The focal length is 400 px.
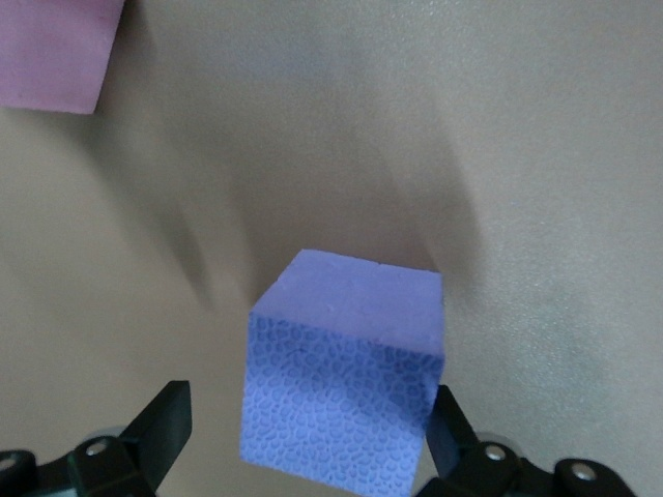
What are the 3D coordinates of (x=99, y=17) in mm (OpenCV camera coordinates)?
(-91, -92, 155)

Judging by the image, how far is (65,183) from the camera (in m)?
0.193

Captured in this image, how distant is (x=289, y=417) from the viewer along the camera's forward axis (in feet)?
0.417

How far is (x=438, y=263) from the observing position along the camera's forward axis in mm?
167

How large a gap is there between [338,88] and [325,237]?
0.060 m

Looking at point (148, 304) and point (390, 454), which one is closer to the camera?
point (390, 454)

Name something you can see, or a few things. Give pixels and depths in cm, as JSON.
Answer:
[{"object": "purple block", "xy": [347, 374], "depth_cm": 11.8}]

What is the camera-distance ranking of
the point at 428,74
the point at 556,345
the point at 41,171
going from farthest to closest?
the point at 41,171, the point at 556,345, the point at 428,74

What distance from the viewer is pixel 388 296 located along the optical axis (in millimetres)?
143

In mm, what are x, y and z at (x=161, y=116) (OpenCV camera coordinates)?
(-75, -59, 173)

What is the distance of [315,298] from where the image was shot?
13.4cm

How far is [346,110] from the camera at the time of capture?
15.6 centimetres

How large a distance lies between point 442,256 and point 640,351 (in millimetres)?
88

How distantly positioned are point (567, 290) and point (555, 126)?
6.4cm

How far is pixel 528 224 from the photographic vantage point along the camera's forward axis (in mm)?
155

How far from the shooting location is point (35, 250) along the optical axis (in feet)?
0.686

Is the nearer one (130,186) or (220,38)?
(220,38)

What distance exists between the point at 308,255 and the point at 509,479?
0.107 metres
